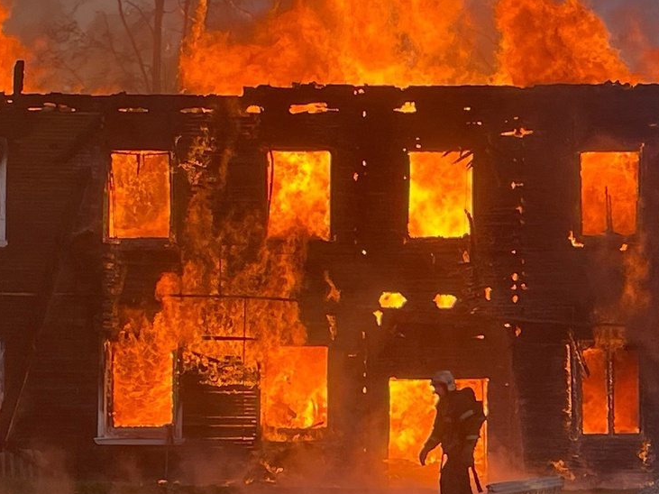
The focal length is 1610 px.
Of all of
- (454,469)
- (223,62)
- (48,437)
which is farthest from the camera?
(223,62)

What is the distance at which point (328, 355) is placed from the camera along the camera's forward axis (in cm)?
3076

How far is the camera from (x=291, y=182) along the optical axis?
1229 inches

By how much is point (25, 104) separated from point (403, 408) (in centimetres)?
935

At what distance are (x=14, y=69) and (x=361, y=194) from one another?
760 cm

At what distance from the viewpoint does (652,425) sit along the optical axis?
30.6 meters

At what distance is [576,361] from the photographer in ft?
101

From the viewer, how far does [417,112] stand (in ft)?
102

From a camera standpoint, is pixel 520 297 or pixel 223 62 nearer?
pixel 520 297

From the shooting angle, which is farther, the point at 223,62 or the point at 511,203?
the point at 223,62

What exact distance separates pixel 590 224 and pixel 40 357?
427 inches

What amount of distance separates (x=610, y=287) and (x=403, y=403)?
463 centimetres

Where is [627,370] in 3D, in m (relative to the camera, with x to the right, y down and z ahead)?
(5.79, 2.39, 31.17)

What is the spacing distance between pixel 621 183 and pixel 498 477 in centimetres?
624

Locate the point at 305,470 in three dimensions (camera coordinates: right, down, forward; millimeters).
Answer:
(-463, 4242, 30618)

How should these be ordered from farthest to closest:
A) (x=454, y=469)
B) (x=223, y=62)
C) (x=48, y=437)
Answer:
1. (x=223, y=62)
2. (x=48, y=437)
3. (x=454, y=469)

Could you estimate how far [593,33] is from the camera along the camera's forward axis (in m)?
33.8

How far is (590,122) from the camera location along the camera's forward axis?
31.0 metres

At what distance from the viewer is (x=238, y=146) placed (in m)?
30.8

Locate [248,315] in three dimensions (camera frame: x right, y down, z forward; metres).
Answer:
(-1.54, 1.29, 30.56)

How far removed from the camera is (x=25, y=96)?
1211 inches

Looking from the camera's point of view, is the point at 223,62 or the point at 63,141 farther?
the point at 223,62

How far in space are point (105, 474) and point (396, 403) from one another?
5.80 meters
